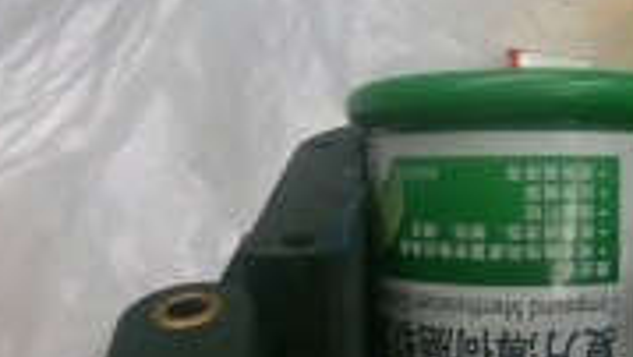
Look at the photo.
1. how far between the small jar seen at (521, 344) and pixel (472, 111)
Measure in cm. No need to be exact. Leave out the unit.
3
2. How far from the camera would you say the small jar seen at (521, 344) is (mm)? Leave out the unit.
83
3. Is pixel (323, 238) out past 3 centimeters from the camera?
yes
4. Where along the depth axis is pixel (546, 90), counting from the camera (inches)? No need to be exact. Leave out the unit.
3
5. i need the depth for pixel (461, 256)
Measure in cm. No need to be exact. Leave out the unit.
9
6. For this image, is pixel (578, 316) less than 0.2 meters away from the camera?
yes
